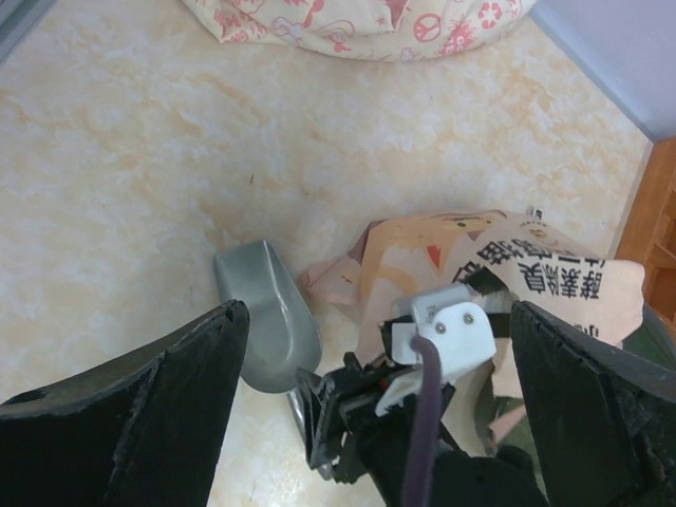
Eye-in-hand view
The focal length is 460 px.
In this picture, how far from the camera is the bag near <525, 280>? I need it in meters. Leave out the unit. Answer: 0.329
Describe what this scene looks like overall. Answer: The camera looks down at a cream, marble-patterned surface with a grey metal scoop lying on it. Beside the scoop is a crumpled tan package with dark Chinese lettering, partly hidden by the gripper's black and white parts. Pale fabric with pink designs sits at the top, and something orange-brown shows at the right edge.
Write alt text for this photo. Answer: A wrist-camera view of a grey metal scoop and a crumpled tan package on a marbled cream surface, framed by dark gripper fingers.
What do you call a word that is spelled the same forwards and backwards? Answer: It is called a palindrome.
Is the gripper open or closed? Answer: The gripper is open, with its two dark fingers spread wide apart.
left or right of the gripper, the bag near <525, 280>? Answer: right
